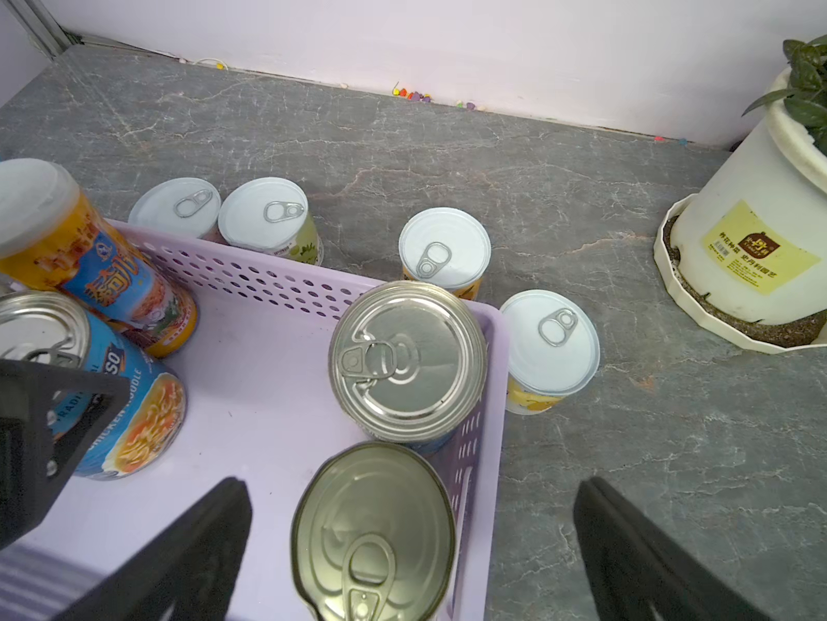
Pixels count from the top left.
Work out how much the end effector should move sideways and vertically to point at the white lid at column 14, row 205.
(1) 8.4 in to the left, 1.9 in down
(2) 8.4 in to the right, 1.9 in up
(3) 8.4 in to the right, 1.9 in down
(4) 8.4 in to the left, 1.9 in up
4
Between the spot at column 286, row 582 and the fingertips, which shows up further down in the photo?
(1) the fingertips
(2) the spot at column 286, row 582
2
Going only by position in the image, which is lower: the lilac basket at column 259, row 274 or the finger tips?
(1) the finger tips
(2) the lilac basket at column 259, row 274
1
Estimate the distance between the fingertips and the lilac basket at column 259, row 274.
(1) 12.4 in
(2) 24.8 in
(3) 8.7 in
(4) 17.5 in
3
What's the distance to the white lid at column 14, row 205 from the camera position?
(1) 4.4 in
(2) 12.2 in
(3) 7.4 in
3
